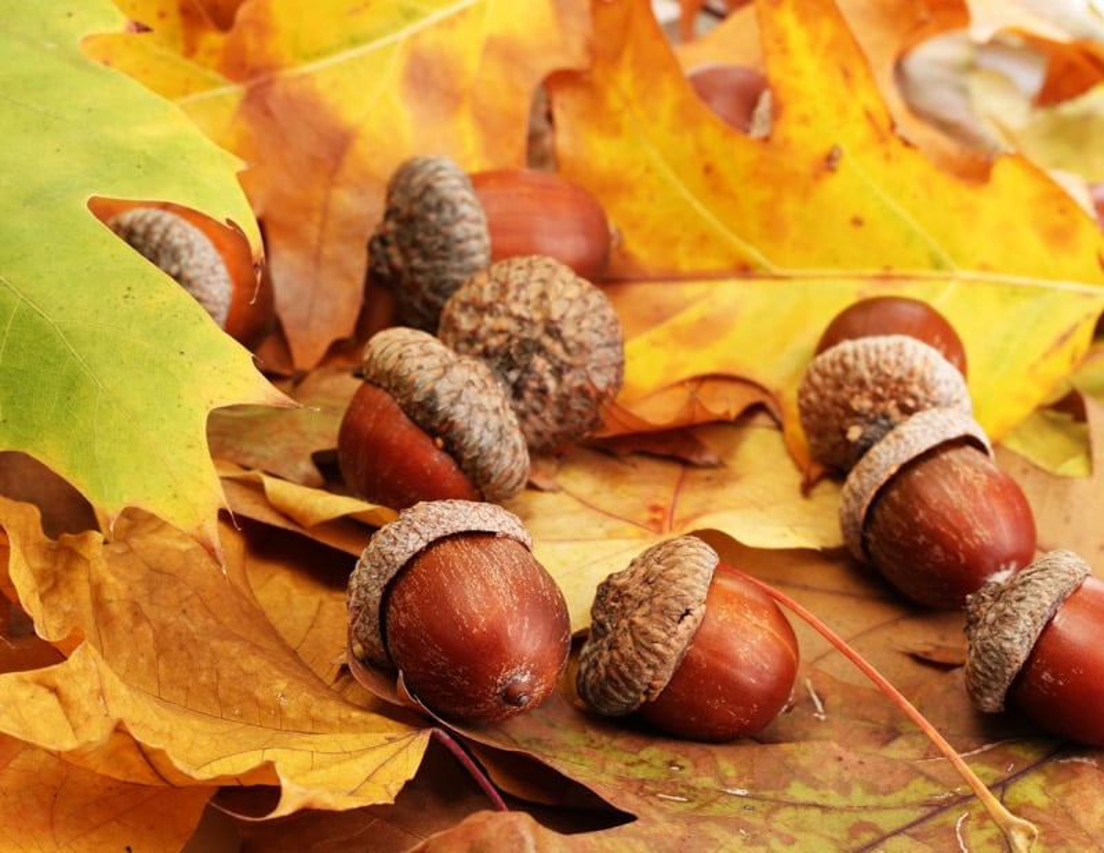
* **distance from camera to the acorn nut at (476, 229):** 21.8 cm
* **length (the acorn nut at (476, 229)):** 2.7 cm
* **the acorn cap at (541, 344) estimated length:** 2.0 cm
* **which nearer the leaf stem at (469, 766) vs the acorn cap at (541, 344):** the leaf stem
